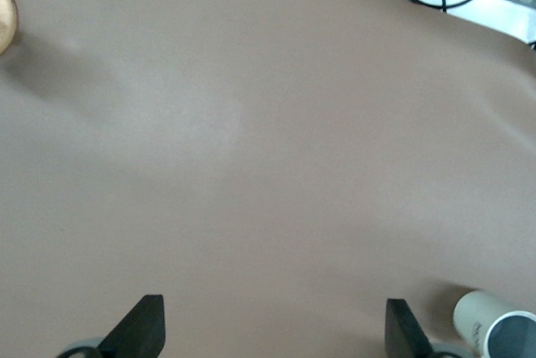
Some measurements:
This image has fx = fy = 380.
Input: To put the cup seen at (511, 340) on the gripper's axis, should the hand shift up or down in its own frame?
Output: Down.
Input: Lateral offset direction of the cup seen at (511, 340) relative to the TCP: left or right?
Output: Right.
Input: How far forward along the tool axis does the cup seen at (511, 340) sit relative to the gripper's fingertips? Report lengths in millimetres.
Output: 299 millimetres.
